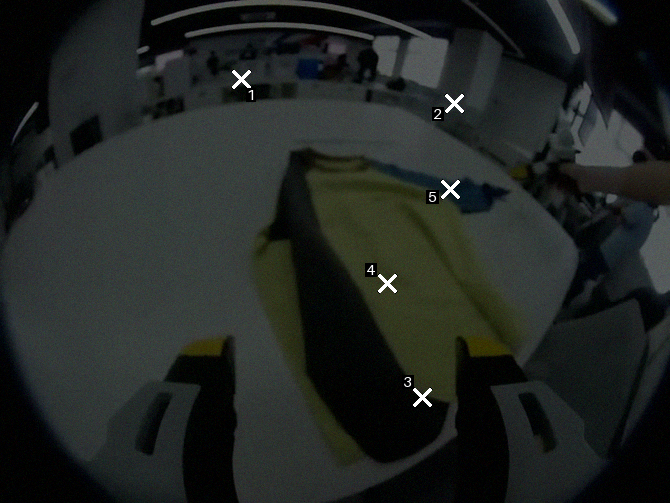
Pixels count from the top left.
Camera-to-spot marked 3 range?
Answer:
5.8 inches
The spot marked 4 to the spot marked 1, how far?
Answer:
93.9 inches
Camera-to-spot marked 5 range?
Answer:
16.3 inches
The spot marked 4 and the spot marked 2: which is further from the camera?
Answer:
the spot marked 2
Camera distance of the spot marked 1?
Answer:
61.8 inches
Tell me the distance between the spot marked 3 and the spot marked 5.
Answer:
15.5 inches
